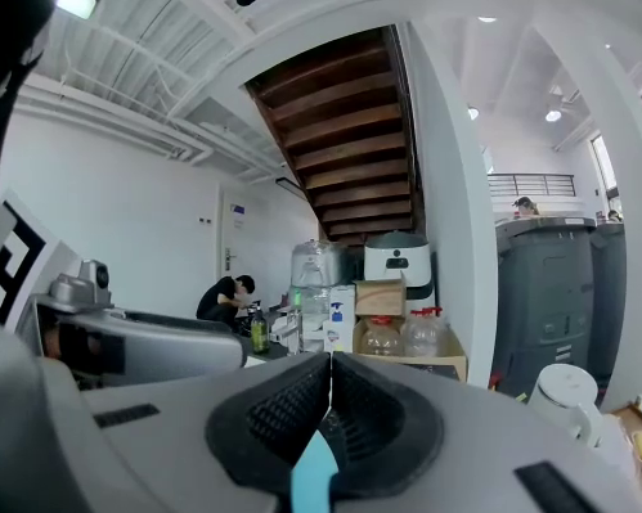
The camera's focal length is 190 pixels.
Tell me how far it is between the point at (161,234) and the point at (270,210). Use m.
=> Approx. 1.98 meters.
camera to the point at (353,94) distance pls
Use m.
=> Approx. 1.31 meters.
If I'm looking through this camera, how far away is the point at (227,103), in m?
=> Approx. 1.46 meters.
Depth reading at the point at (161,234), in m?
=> Approx. 1.98 meters.
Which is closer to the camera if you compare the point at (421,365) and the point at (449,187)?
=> The point at (421,365).
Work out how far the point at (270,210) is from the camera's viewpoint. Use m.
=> Approx. 3.60 meters.
